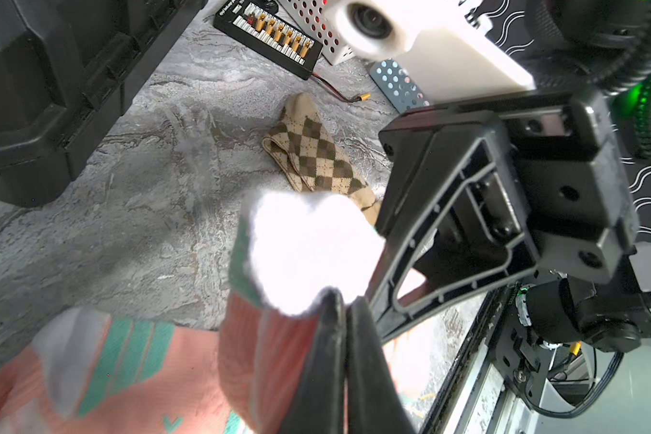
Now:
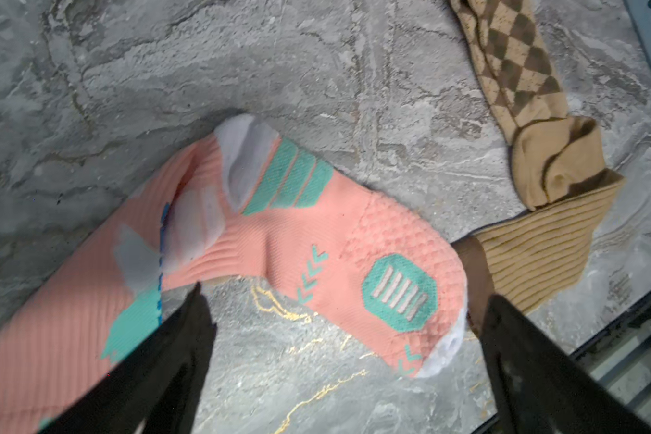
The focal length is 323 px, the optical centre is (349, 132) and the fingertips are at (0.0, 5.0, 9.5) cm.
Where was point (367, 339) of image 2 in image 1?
out of view
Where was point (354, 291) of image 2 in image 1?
out of view
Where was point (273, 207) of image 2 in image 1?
[111, 394]
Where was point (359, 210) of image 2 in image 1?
[209, 355]
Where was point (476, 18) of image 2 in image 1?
[286, 153]
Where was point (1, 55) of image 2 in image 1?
out of view
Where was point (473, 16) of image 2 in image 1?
[283, 152]
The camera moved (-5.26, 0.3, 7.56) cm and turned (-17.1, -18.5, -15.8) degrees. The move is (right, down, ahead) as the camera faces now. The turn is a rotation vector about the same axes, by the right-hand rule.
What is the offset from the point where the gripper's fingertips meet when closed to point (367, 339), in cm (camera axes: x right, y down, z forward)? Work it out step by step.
Same point in image 1: out of view, so can't triangulate
Depth ~ 21.8 cm
Right of the camera ~ 1.2 cm
Down from the camera ~ 13.1 cm
Offset = (right, down, depth) - fingertips = (1.2, 13.1, 21.8) - (0.0, 5.0, 9.5) = (1.2, 8.1, 12.3) cm
Between the fingers? no
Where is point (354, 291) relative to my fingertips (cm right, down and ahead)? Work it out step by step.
Same point in image 1: out of view, so can't triangulate
Depth ~ 21.1 cm
Right of the camera ~ 0.4 cm
Down from the camera ~ 9.7 cm
Offset = (right, down, depth) - fingertips = (0.4, 9.7, 21.1) - (0.0, 5.0, 9.5) = (0.4, 4.7, 11.6) cm
Between the fingers? no
